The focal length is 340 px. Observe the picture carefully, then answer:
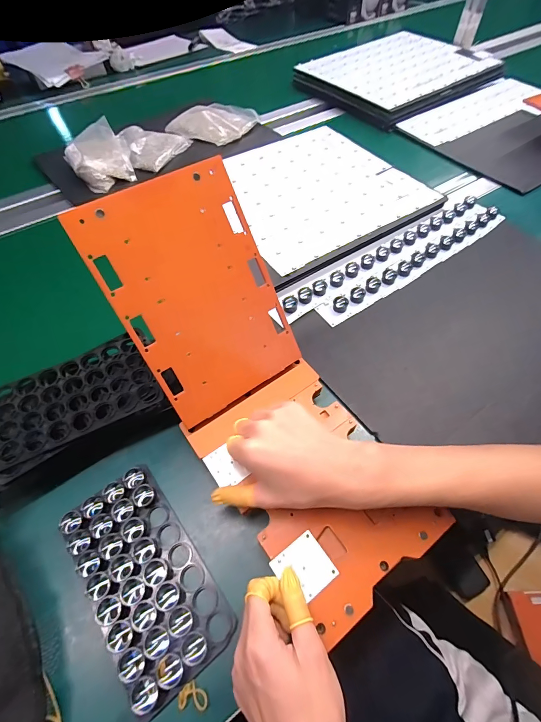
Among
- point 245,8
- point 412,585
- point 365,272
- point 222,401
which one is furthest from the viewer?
point 245,8

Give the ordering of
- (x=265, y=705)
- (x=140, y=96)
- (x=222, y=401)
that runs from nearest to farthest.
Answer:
1. (x=265, y=705)
2. (x=222, y=401)
3. (x=140, y=96)

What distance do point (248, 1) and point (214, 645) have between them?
2.876 metres

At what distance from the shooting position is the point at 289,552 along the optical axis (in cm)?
31.9

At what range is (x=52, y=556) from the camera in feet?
1.169

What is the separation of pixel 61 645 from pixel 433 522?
0.364 meters

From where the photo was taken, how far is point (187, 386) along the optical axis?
36.7 centimetres

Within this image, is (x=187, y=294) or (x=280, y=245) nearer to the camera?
(x=187, y=294)

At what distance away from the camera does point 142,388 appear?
382 mm

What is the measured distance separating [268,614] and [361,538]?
108 millimetres

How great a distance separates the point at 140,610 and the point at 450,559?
2.470 feet

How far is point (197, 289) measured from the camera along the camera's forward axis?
0.353 metres

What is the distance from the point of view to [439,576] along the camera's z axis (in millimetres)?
774

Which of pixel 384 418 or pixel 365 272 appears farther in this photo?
pixel 365 272

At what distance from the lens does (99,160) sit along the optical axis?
68.6cm

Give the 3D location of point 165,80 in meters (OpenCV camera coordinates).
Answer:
(-0.338, -0.898, 1.097)

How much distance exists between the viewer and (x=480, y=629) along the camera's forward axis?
1.994ft

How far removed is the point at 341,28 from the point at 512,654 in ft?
6.195

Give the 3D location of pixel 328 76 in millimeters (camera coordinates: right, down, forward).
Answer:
(151, -741, 895)

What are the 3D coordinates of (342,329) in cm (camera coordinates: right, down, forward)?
(10.4, -4.5, 49.2)

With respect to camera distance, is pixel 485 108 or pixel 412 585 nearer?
pixel 412 585

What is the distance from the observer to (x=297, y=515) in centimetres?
33.9

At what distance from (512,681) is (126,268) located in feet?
2.764
